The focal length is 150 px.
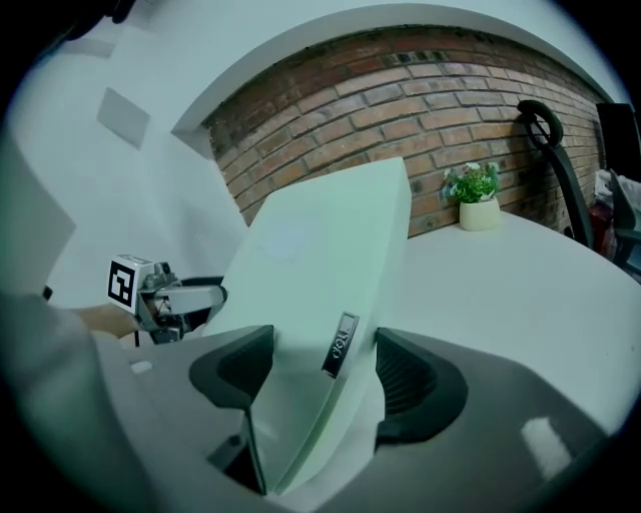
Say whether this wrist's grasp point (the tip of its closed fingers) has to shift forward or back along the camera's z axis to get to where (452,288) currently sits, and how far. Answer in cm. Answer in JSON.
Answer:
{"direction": "forward", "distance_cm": 12.0}

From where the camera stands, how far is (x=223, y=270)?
16.39 inches

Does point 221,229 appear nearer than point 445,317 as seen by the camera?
No

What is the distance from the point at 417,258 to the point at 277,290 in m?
0.36

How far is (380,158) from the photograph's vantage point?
374mm

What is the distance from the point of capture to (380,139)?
1.154ft

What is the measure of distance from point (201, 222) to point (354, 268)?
0.49 meters

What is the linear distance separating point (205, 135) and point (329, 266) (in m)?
0.71

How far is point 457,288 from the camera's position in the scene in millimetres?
221

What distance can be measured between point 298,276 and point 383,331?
0.07 metres

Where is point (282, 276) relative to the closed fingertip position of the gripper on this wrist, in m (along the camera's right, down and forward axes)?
(-0.024, -0.037, 0.005)

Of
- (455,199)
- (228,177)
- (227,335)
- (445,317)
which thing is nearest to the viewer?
(227,335)

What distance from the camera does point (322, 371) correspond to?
0.232 ft

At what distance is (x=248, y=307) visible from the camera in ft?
0.39

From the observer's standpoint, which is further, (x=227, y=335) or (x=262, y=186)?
(x=262, y=186)

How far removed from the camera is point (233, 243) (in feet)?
1.55

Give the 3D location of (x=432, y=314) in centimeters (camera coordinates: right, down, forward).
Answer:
(17.7, 9.7, 20.8)

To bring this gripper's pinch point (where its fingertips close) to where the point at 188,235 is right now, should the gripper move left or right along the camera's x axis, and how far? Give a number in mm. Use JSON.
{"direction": "left", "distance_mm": 372}

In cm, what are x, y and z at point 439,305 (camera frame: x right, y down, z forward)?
(19.6, 8.6, 21.5)

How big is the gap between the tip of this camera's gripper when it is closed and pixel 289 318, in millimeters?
21

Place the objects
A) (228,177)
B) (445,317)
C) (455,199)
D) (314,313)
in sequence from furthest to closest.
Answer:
(228,177), (455,199), (445,317), (314,313)

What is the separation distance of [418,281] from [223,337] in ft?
1.09

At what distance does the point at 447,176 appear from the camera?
0.34 m

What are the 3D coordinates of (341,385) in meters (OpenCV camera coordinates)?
(0.009, 0.067, 0.064)

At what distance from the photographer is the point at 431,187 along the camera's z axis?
1.230 ft

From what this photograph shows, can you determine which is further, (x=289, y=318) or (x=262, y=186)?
(x=262, y=186)

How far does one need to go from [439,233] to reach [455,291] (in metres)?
0.25
